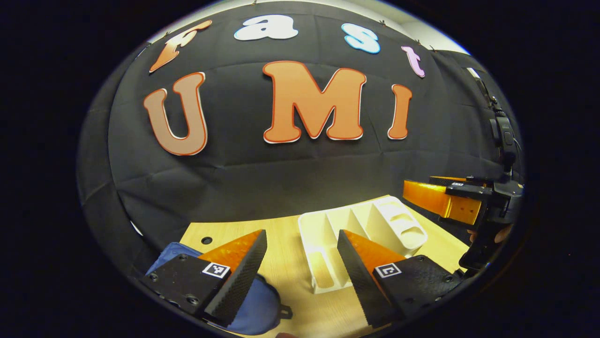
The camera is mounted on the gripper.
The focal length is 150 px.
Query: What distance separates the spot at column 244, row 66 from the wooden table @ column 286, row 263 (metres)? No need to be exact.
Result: 0.77 m
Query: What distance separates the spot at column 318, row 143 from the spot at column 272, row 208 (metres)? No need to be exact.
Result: 0.38 m
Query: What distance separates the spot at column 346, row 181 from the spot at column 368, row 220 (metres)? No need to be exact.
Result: 0.22 m
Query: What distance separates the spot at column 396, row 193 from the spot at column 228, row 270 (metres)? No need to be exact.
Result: 0.93 m
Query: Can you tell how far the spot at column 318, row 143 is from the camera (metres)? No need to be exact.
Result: 0.53 m
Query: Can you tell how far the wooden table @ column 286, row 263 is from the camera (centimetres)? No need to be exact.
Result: 44 cm
